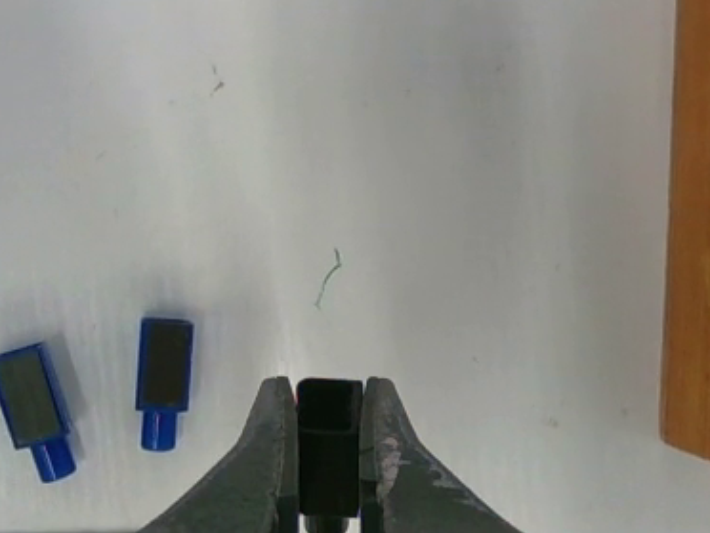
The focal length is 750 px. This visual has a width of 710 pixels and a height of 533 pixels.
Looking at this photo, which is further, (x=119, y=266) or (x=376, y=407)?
(x=119, y=266)

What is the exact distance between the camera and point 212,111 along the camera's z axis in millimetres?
196

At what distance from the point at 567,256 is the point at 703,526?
0.105m

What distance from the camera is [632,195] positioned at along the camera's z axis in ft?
0.766

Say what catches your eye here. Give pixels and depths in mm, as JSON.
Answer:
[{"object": "black cap", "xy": [331, 438], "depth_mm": 129}]

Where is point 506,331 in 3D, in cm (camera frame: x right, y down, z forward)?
(4.5, 1.9, 22.2)

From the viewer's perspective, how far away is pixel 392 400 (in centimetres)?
12.8

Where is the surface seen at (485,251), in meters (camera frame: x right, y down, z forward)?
(0.038, -0.004, 0.219)

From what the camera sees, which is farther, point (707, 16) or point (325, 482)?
point (707, 16)

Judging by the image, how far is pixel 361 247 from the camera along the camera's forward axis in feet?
0.683

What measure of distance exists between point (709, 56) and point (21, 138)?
0.193 metres

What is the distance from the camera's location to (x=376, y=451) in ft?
0.334

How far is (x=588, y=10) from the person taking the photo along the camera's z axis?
227 mm

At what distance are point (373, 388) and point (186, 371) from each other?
68 millimetres

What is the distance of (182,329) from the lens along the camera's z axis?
0.184 metres

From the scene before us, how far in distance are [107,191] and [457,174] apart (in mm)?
96

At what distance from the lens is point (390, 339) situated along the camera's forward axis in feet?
0.693

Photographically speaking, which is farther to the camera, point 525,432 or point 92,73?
point 525,432
